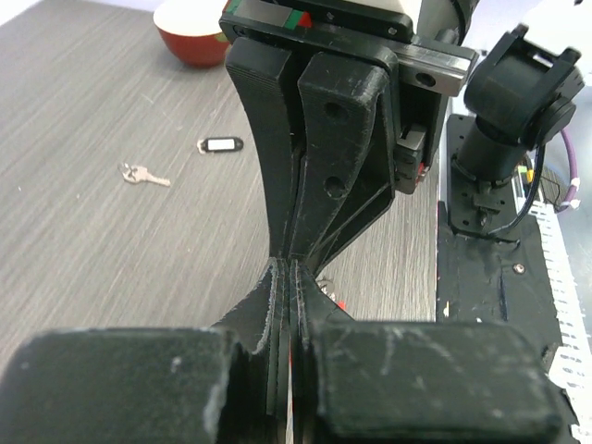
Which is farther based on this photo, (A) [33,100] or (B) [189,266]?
(A) [33,100]

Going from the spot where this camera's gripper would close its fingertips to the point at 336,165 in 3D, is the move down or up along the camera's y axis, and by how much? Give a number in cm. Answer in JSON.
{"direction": "up", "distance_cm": 3.8}

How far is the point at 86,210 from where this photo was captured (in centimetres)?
36.4

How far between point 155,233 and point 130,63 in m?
0.322

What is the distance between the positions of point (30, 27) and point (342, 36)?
2.291 feet

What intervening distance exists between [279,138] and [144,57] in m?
0.515

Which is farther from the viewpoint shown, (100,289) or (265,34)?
(100,289)

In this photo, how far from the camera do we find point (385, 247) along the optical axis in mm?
358

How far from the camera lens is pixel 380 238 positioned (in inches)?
14.32

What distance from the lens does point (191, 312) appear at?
0.306m

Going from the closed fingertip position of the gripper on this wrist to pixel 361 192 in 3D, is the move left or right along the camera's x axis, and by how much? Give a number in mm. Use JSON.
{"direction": "right", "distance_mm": 33}

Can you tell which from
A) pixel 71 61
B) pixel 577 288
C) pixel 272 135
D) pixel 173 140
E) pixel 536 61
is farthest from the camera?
pixel 71 61

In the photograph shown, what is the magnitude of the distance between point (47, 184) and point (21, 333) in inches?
6.56

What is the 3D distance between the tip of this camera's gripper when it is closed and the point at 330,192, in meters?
0.036

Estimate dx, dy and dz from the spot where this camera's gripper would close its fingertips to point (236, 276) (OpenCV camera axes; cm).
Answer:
(-5.2, 2.9, 18.0)

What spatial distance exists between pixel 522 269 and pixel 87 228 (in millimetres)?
423

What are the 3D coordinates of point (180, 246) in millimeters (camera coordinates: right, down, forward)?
(-110, 21, 345)

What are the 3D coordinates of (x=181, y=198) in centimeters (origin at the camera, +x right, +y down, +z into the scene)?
(-12.1, -2.7, 38.1)

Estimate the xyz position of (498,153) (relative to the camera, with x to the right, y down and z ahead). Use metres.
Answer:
(0.206, -0.073, 0.369)

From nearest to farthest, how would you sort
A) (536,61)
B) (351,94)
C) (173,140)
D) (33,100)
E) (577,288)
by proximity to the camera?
(351,94), (536,61), (577,288), (173,140), (33,100)

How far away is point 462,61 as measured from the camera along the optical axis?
0.323 ft

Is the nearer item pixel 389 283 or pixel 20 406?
pixel 20 406

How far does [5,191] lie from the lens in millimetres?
373

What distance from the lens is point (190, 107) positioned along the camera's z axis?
0.474 meters

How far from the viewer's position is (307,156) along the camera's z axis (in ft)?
0.430

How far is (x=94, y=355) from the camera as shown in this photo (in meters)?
0.032
